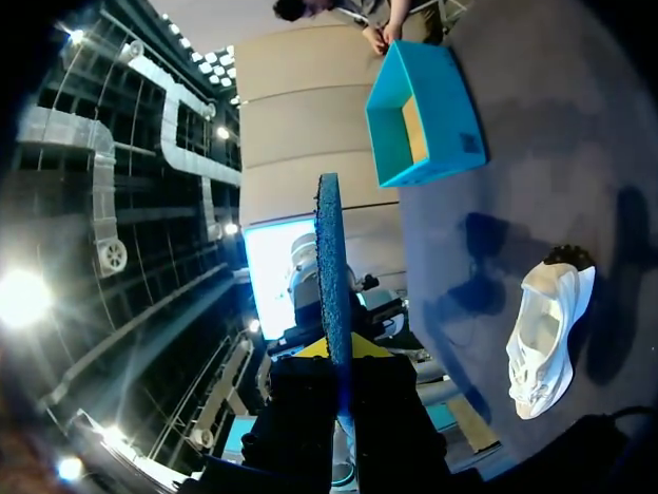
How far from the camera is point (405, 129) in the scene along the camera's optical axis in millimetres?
667

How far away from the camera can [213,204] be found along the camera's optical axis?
5.468 metres

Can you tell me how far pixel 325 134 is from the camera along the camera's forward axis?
2070 millimetres

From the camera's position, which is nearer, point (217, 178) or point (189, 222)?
point (189, 222)

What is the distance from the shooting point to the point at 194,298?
15.218 feet

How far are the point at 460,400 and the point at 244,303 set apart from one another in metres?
6.265

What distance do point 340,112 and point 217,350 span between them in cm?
599.6

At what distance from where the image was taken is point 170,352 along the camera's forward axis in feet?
11.221

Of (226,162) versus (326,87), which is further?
(226,162)

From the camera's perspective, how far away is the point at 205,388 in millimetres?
4020

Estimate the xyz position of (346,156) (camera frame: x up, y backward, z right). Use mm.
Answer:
(901, -2087, 164)

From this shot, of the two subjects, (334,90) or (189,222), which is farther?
(189,222)

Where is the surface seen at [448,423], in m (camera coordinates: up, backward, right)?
(-1.986, -1.619, 1.301)

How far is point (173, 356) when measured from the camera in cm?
347.6

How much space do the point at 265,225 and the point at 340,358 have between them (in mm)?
1944

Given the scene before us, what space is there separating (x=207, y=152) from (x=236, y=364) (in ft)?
19.805

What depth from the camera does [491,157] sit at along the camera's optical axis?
0.317 m

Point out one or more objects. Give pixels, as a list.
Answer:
- insole [329,258]
- shoe [545,335]
